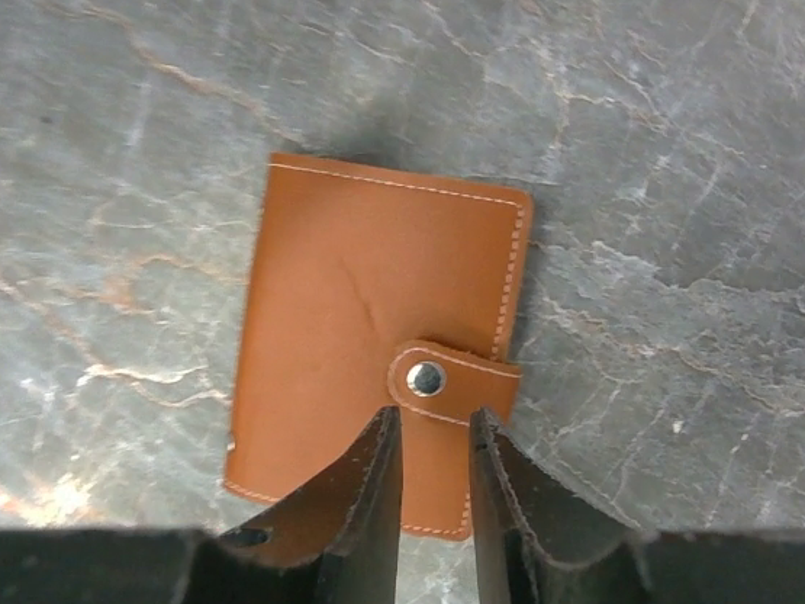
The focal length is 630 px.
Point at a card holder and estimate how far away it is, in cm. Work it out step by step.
Pixel: (392, 247)
Edge pixels: (244, 327), (517, 369)
Span in pixels = sqrt((517 - 244)**2 + (369 - 327)**2) = 276 px
Real span ~ 8.3 cm
Distance from the camera = focal length * real span / span in pixels = 630 * 8.3 / 276 = 18.9 cm
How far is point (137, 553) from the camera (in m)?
0.033
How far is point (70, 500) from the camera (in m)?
0.219
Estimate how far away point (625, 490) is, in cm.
19.7
